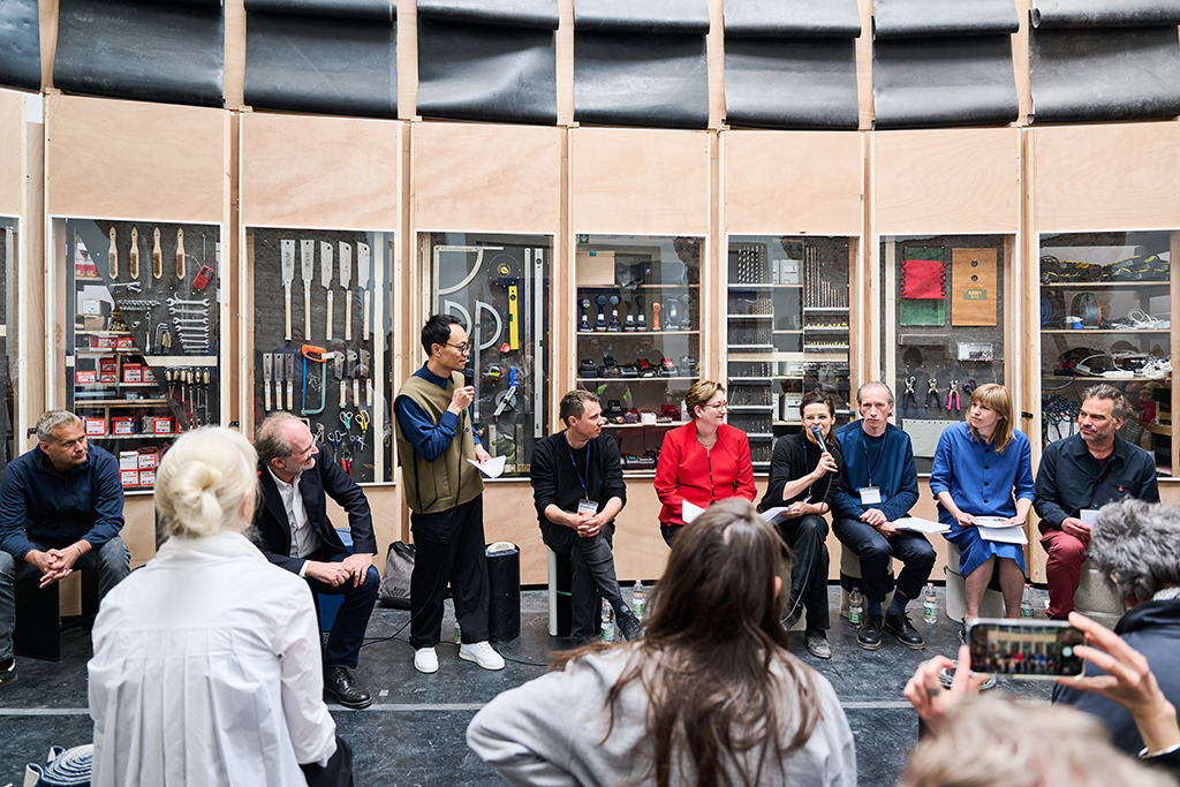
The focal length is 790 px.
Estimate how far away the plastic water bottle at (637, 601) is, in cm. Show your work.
Edge pixels: (638, 579), (638, 620)
Actual size ≈ 23.8 cm
Apparent size = 620 − 579 = 41 px
Depth = focal length × actual size / apparent size = 790 × 23.8 / 41 = 458.6 cm
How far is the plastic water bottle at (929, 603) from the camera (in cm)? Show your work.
Edge pixels: (929, 583), (929, 624)
Actual size ≈ 23.5 cm
Apparent size = 624 − 583 = 41 px
Depth = focal length × actual size / apparent size = 790 × 23.5 / 41 = 452.8 cm
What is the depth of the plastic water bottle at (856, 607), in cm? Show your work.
Edge pixels: (857, 587), (856, 626)
Actual size ≈ 22.1 cm
Apparent size = √((857 − 856)² + (626 − 587)²) = 39 px
Depth = focal length × actual size / apparent size = 790 × 22.1 / 39 = 447.7 cm
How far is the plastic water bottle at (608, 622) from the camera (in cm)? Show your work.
Edge pixels: (607, 601), (607, 643)
Actual size ≈ 22.3 cm
Apparent size = 643 − 601 = 42 px
Depth = focal length × actual size / apparent size = 790 × 22.3 / 42 = 419.5 cm
